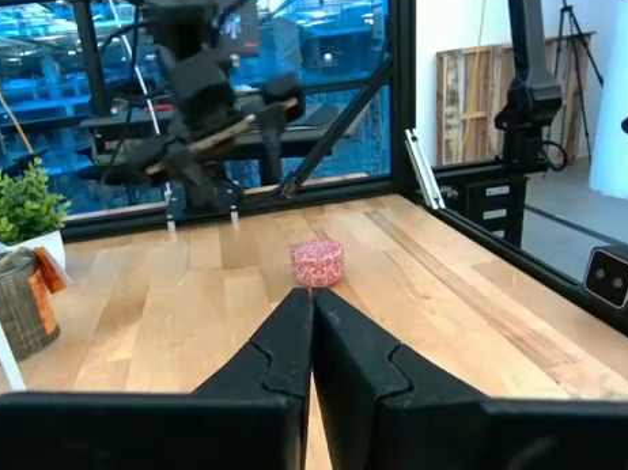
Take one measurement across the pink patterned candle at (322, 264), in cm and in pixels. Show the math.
Actual size: about 5.9 cm
Edge pixels: (291, 264), (343, 264)
Apparent size = 343 - 291 = 52 px
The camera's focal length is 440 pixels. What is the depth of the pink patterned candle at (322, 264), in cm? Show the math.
Depth = focal length * actual size / apparent size = 440 * 5.9 / 52 = 49.9 cm
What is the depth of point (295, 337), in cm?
7.7
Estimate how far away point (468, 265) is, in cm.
52.3
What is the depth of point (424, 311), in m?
0.443
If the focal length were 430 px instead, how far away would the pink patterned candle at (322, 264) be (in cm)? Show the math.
Depth = focal length * actual size / apparent size = 430 * 5.9 / 52 = 48.8 cm
